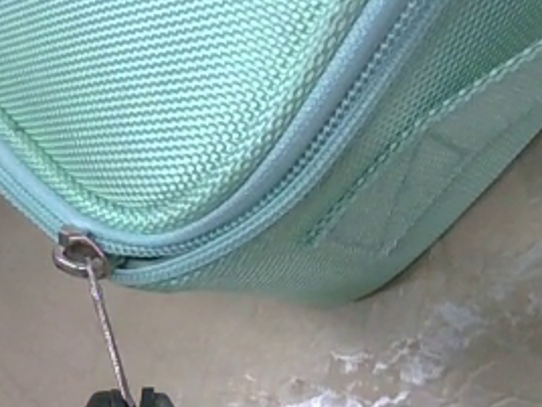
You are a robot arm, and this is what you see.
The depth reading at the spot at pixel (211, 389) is 24 cm.
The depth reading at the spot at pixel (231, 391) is 23 cm.
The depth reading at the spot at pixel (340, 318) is 22 cm.
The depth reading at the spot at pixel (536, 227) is 20 cm.
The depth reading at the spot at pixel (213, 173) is 13 cm.
